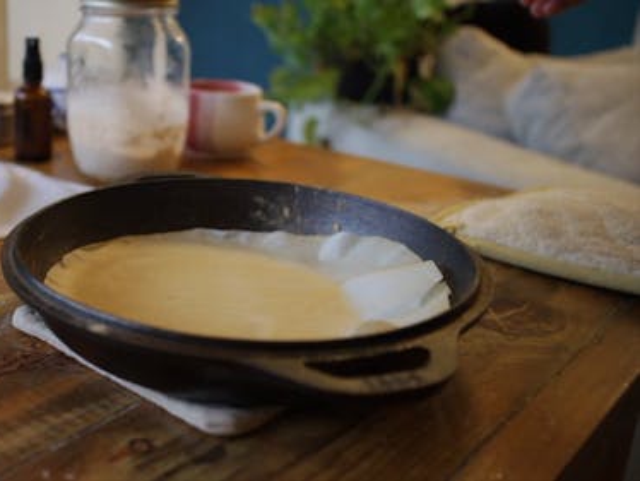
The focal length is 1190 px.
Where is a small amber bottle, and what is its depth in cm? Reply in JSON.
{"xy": [33, 110], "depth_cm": 117.5}
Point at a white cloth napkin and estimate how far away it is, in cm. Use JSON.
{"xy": [166, 403], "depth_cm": 76.6}
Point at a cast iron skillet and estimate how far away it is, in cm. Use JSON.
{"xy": [242, 356], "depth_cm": 70.8}
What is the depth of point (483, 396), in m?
0.801
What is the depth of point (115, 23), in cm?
115.1
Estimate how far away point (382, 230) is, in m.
0.912
